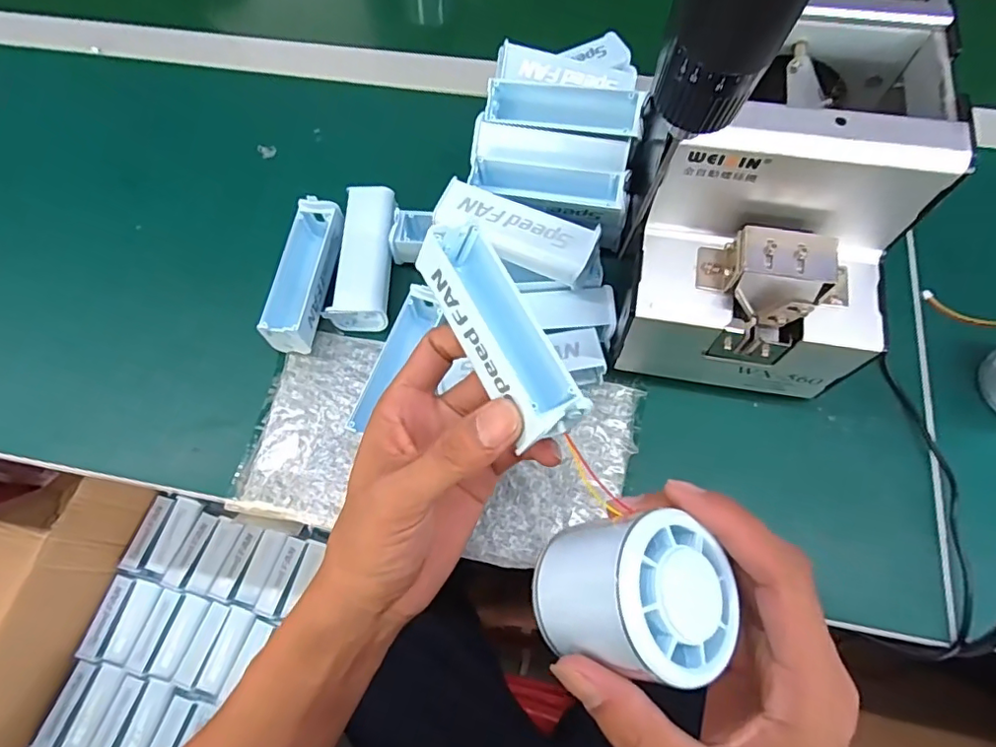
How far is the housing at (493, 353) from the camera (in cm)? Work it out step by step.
Endpoints: (443, 226), (555, 435)
Physical span ≈ 10.3 cm
Span in the image = sqrt((555 - 443)^2 + (435 - 226)^2) = 237 px
Focal length ≈ 550 px
Distance = focal length * physical span / span in the image = 550 * 10.3 / 237 = 23.9 cm
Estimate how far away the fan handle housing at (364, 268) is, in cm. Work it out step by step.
Endpoints: (365, 186), (354, 332)
Physical span ≈ 10.1 cm
Span in the image = sqrt((365 - 354)^2 + (332 - 186)^2) = 146 px
Distance = focal length * physical span / span in the image = 550 * 10.1 / 146 = 38.0 cm
